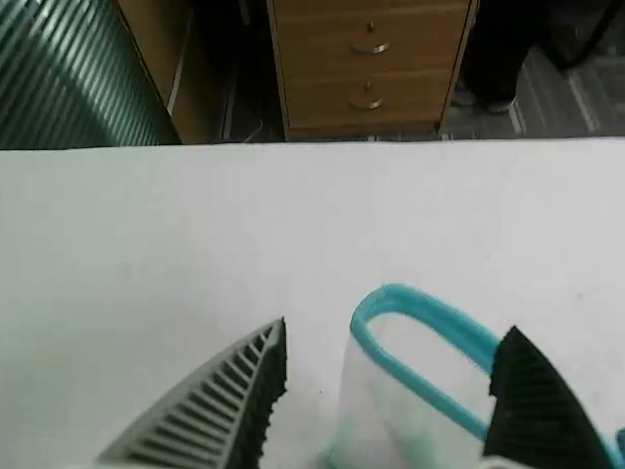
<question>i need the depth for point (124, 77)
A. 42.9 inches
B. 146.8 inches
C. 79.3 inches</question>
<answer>A</answer>
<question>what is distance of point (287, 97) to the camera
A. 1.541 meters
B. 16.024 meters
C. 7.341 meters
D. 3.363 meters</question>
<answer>A</answer>
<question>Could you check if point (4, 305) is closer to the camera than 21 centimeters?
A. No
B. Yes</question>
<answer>A</answer>
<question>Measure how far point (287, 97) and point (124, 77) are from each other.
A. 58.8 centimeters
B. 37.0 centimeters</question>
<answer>A</answer>
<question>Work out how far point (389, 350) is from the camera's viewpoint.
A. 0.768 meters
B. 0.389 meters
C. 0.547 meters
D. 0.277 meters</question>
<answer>B</answer>
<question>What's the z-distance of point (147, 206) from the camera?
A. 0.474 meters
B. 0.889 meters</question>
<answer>A</answer>
